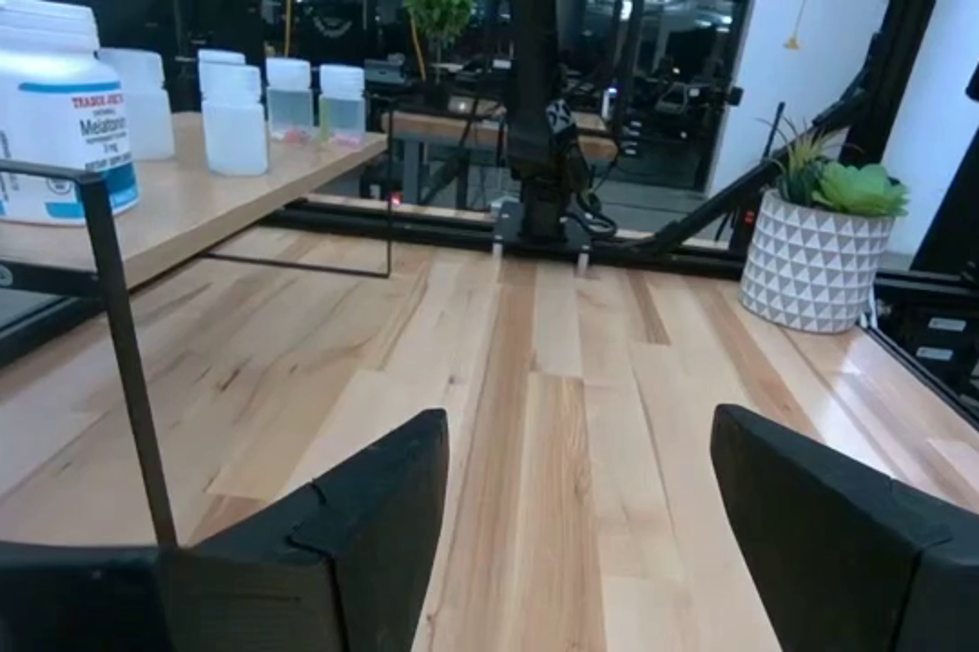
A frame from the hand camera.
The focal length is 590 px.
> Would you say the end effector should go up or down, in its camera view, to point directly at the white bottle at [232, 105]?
Up.
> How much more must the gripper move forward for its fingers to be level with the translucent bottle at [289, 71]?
~369 mm.
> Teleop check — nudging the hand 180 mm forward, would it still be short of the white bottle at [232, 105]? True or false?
True.
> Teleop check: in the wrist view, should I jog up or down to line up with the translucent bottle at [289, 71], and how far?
Up 89 mm.
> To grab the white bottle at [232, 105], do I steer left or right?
Left.
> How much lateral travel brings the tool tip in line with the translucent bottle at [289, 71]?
Left 185 mm.
